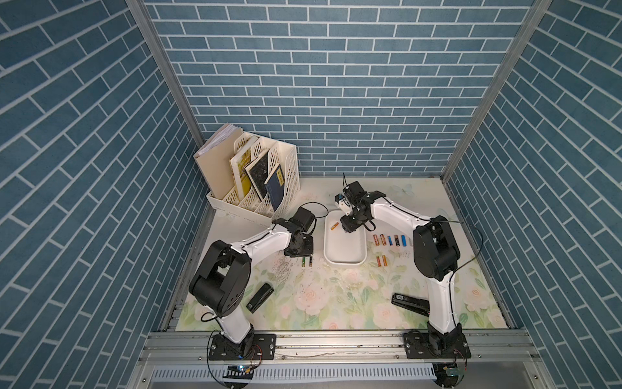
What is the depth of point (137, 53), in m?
0.733
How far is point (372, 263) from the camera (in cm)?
93.5
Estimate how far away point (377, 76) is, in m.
0.882
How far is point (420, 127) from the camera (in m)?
1.053
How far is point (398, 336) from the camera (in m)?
0.787
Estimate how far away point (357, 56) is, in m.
0.827
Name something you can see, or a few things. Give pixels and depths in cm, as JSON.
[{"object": "black cover book", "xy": [256, 171], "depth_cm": 99.3}, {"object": "yellow cover book", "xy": [238, 163], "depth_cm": 91.6}, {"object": "dark blue book", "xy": [274, 187], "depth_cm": 99.6}, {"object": "beige paper folder", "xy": [212, 158], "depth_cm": 90.4}, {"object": "aluminium base rail", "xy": [171, 348], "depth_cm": 76.3}]
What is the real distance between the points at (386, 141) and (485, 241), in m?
0.588
